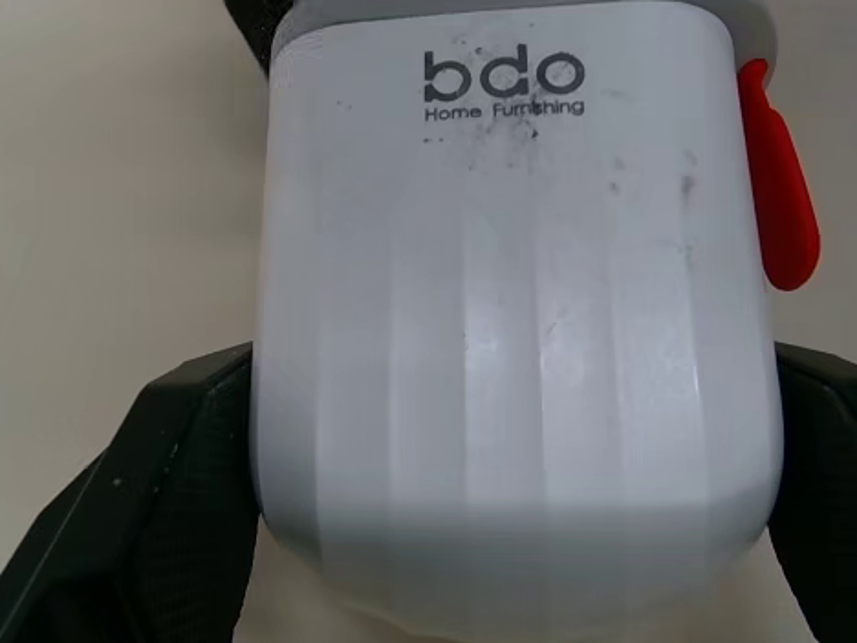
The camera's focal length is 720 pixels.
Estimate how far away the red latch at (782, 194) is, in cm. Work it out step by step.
True span ≈ 3.1 cm
Edges: (762, 61), (797, 287)
Span in pixels = √((797 - 762)² + (287 - 61)²) = 229 px
Depth = focal length · true span / span in pixels = 720 · 3.1 / 229 = 9.7 cm
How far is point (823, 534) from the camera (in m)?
0.07
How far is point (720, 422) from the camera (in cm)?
7.1
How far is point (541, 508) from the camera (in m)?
0.07
